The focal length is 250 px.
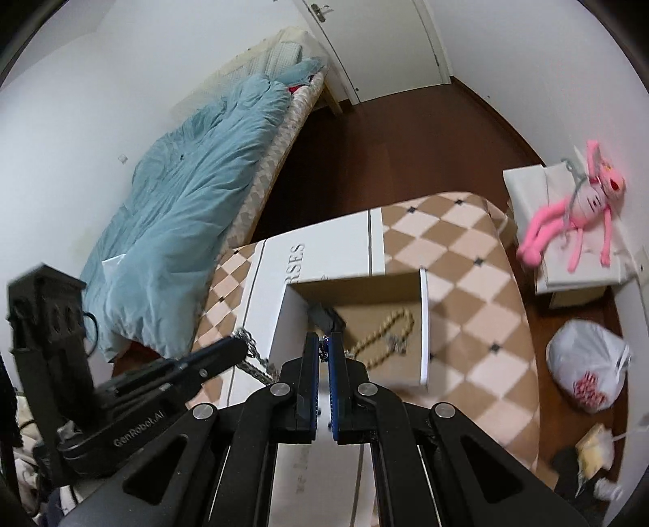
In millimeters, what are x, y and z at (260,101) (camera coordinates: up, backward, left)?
(829, -948, 296)

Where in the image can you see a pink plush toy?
(576,214)

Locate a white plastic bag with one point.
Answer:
(588, 369)

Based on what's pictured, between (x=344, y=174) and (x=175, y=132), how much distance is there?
1466 mm

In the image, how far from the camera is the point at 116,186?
4.783 feet

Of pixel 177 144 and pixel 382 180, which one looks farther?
pixel 177 144

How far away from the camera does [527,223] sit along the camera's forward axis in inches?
19.79

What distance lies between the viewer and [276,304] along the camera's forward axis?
411 millimetres

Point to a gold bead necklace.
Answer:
[383,331]

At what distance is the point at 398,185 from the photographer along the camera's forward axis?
3.532ft

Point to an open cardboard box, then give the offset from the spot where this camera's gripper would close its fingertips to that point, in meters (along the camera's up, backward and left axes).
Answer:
(423, 324), offset (-0.009, -0.091, -0.094)

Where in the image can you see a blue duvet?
[182, 194]

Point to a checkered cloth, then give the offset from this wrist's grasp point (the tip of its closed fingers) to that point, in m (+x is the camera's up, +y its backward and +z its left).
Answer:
(466, 259), offset (0.059, -0.173, -0.196)

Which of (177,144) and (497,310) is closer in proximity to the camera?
(497,310)

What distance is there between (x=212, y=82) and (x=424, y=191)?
204.4 cm

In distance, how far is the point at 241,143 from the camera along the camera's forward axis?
2.281 ft

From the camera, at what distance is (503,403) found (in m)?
0.192

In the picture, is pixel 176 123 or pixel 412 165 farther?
pixel 176 123

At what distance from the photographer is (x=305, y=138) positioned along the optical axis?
1791 mm

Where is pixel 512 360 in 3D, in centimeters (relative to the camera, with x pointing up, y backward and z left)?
(-9.6, -21.1, -21.5)

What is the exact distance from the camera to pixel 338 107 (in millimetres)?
1778

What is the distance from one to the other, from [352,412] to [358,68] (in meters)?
2.283

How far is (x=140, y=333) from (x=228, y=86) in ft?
7.051
